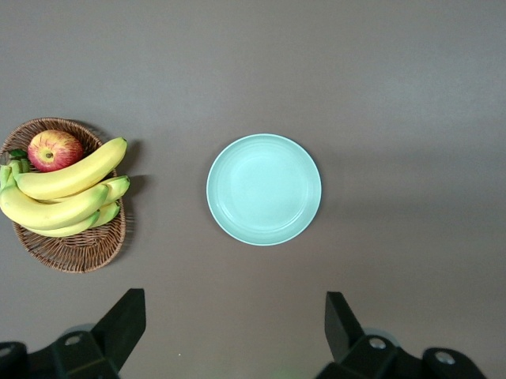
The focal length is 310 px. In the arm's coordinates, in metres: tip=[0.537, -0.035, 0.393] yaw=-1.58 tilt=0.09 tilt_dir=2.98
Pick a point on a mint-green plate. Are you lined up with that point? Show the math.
Mint-green plate: pixel (264, 183)
Going straight down, the gripper lands at: (252, 189)
Offset right in the picture ≈ 0.021 m
Offset up in the picture ≈ 0.010 m
Picture right, in the arm's axes = (cos(yaw), sin(yaw)) = (cos(-1.58), sin(-1.58)) = (-0.009, -1.000)
Picture up, in the arm's axes = (-sin(yaw), cos(yaw)) = (1.000, -0.009)
Move = offset right · picture right + offset up · picture up = 0.021 · (-0.009, -1.000) + 0.010 · (1.000, -0.009) = (0.010, -0.021) m
New position = tip + move = (0.537, -0.035) + (0.010, -0.021) = (0.547, -0.056) m
Length of the move = √(0.010² + (-0.021)²) = 0.023 m
Lined up (within 0.02 m)? 0.023 ≥ 0.02, so no
